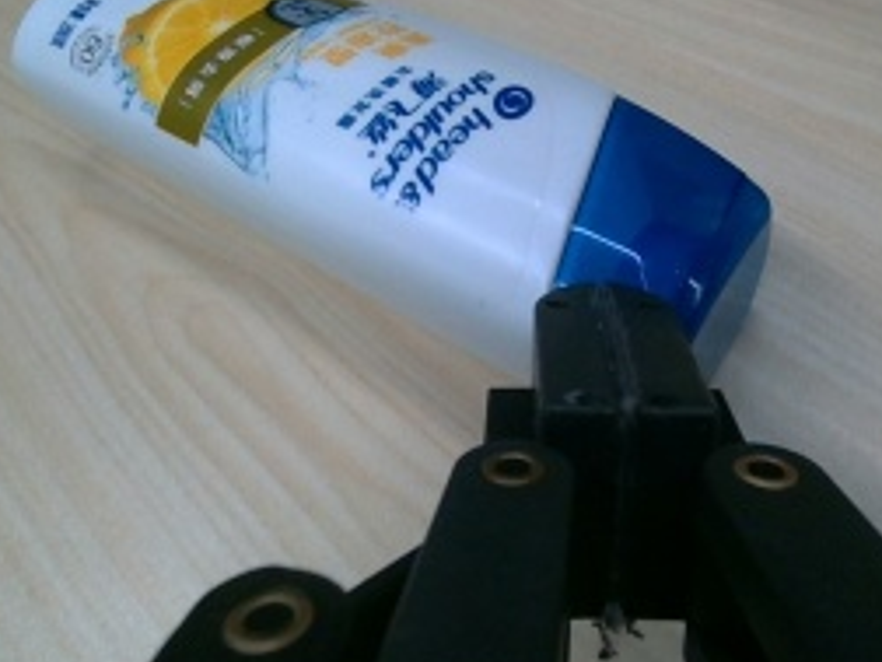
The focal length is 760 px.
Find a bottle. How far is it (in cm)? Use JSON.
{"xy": [421, 155], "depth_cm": 12.3}
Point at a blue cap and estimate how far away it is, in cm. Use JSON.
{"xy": [666, 232], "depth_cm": 10.3}
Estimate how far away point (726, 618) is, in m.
0.066
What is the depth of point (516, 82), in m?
0.128
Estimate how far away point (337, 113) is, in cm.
12.8
